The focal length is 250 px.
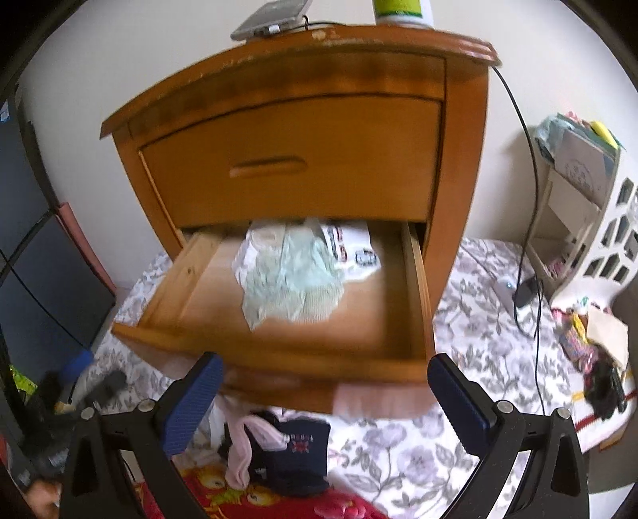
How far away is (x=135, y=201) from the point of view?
78.1 centimetres

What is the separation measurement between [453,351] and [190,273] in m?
0.51

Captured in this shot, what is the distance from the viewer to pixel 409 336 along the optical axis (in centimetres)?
28.5

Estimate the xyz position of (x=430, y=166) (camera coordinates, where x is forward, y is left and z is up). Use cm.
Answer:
(22.4, -11.5, 12.2)

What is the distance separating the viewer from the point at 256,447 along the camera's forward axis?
0.906 ft

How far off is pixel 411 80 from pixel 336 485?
0.54 meters

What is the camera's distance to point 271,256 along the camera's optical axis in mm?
362

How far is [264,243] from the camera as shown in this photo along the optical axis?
1.204 feet

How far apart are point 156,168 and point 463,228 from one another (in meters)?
0.42

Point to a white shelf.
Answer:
(574, 224)

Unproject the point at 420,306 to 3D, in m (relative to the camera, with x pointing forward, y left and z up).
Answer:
(0.248, -0.104, -0.027)

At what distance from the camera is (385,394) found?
0.18 m

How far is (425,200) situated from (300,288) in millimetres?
194

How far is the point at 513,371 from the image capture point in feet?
1.20

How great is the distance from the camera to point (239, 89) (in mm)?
184

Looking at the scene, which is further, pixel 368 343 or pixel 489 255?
pixel 489 255

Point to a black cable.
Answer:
[536, 183]

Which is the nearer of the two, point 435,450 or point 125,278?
point 435,450

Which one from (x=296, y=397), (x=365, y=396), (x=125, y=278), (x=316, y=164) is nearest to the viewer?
(x=365, y=396)
